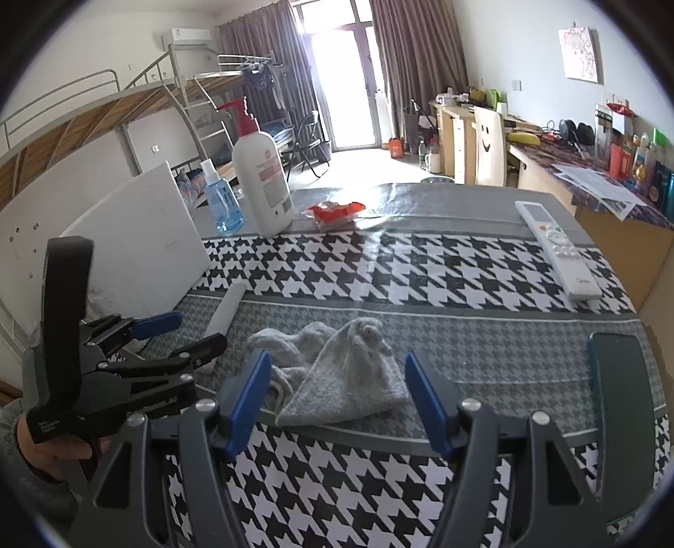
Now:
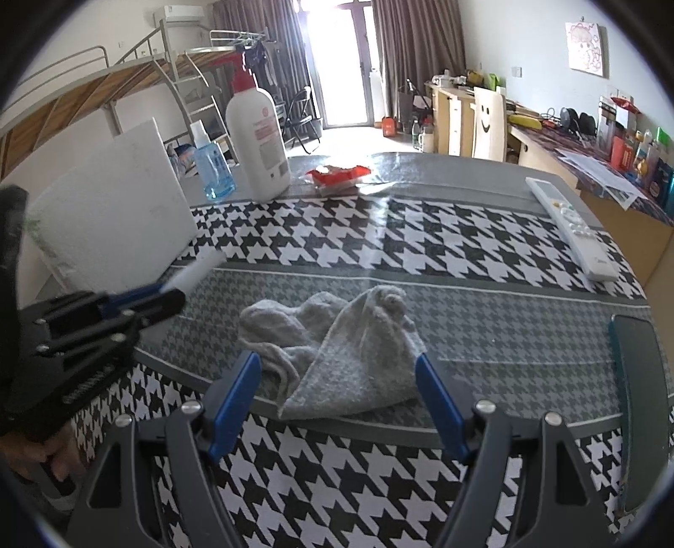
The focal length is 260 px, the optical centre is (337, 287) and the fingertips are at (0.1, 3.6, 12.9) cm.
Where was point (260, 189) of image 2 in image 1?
[266, 226]
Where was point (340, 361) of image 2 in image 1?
[325, 380]
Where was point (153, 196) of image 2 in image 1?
[167, 233]
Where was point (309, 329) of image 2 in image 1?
[303, 353]
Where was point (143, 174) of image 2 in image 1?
[158, 212]
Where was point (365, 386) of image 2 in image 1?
[344, 400]
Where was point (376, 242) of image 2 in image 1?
[366, 276]
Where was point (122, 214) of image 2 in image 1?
[141, 249]
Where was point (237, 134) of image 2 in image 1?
[243, 175]
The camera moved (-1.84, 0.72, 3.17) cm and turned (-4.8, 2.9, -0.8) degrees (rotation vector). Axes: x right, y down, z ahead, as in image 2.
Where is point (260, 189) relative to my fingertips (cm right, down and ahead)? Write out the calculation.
Same point in image 1: (266, 226)
Lens distortion: too large to triangulate
Depth: about 29.5 cm
Right of the camera: about -9.6 cm
Down from the camera: about -12.1 cm
Offset = (right, down, depth) - fingertips = (-9.6, -12.1, 29.5) - (0.1, 3.6, 12.9) = (-9.7, -15.7, 16.6) cm
Would closing now pinch that exact spot? no
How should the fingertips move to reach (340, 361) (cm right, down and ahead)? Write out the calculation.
Same point in image 1: (325, 380)
Lens distortion: small
Corrected for the turn = (325, 380) rotated by (4.8, -2.9, 0.8) degrees = (311, 356)
Parallax in x = 311 - 340 = -29 px
Pixels from centre = 311 - 337 = -26 px
Depth = (focal length * move right - pixels from centre * move ahead) / parallax = (260 * (-1.84) - (-26) * 3.17) / (-29) = (-478.4 - (-82.42)) / (-29) = -395.98 / (-29) = 13.7 cm
Right of the camera = (x - centre x) * depth / focal length = (340 - 337) * 13.7 / 260 = 0.2 cm
Down from the camera = (y - centre y) * depth / focal length = (361 - 287) * 13.7 / 260 = 3.9 cm
Offset = (right, down, depth) - fingertips = (0.2, 3.9, 13.7) - (0.1, 3.6, 12.9) = (0.1, 0.3, 0.8) cm
Would closing now pinch that exact spot? maybe
